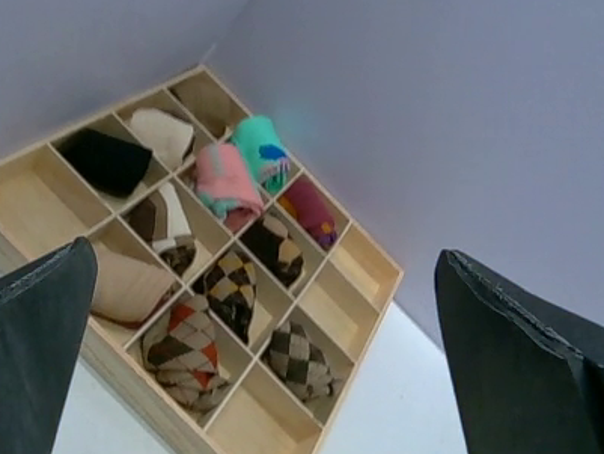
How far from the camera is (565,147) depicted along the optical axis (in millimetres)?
738

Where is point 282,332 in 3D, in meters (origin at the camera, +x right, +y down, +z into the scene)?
(-0.022, 0.118, 0.674)

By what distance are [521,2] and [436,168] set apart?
9.54 inches

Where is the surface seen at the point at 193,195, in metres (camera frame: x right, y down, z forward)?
(-0.131, -0.039, 0.711)

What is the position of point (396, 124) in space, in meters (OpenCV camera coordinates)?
(0.132, -0.143, 0.816)

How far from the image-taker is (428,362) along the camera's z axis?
36.10 inches

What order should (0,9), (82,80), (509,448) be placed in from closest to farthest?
(509,448) → (0,9) → (82,80)

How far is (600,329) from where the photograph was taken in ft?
0.31

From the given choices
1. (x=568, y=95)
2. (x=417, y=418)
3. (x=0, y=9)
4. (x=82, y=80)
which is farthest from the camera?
(x=417, y=418)

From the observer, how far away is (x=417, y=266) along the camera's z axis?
90.8 cm

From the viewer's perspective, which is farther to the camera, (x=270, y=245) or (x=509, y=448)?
(x=270, y=245)

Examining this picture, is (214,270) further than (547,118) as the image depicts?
No

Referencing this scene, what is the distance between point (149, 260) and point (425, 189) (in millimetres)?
411

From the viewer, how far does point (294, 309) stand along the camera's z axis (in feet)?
2.40

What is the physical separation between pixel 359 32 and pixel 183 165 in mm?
293

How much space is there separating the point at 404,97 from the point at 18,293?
73.6 cm

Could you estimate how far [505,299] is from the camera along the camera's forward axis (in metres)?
0.11

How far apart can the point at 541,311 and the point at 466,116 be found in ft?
2.33

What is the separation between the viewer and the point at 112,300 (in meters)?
0.58

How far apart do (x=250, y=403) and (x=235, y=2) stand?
0.51 m

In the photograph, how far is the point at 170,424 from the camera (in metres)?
0.57

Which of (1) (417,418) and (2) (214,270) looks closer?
(2) (214,270)

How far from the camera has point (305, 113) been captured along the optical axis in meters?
0.87
